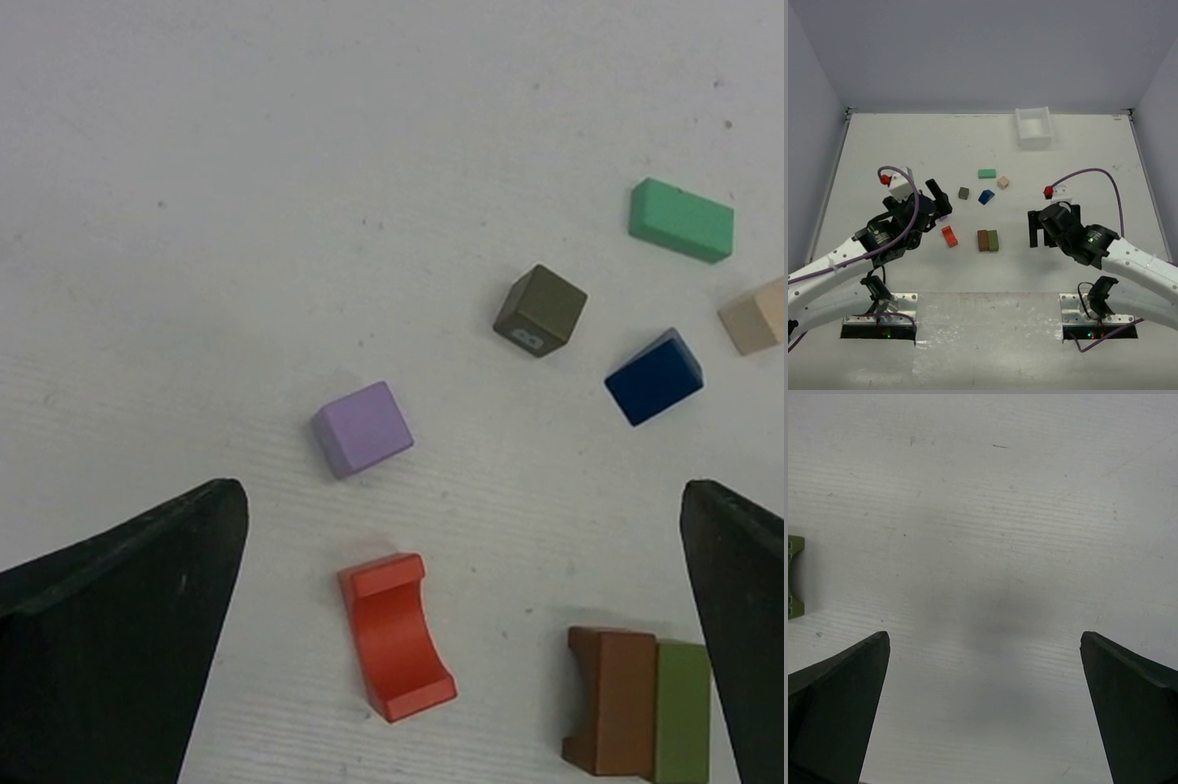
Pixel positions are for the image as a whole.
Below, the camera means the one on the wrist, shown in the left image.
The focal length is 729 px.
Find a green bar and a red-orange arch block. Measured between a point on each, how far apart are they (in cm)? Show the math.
Green bar: pixel (682, 219), depth ≈ 39.1 cm
Red-orange arch block: pixel (398, 635), depth ≈ 30.0 cm
Offset across the image ≈ 24.2 cm
Depth offset = 39.1 - 30.0 = 9.1 cm
Distance = √(offset across the image² + depth offset²) = √(24.2² + 9.1²) = 25.9 cm
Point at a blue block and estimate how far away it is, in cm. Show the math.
Pixel: (654, 377)
Opposite edges: (618, 403), (691, 354)
Size in pixels = √((691 - 618)² + (403 - 354)²) = 88 px
Physical size ≈ 4.3 cm
Distance from the camera = focal length · physical size / size in pixels = 729 · 4.3 / 88 = 35.6 cm
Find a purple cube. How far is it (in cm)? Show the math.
Pixel: (361, 427)
Opposite edges: (321, 448), (399, 411)
Size in pixels = √((399 - 321)² + (448 - 411)²) = 86 px
Physical size ≈ 3.6 cm
Distance from the camera = focal length · physical size / size in pixels = 729 · 3.6 / 86 = 30.5 cm
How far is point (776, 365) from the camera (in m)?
0.418
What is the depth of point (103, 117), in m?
0.302
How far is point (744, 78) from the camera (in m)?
0.449
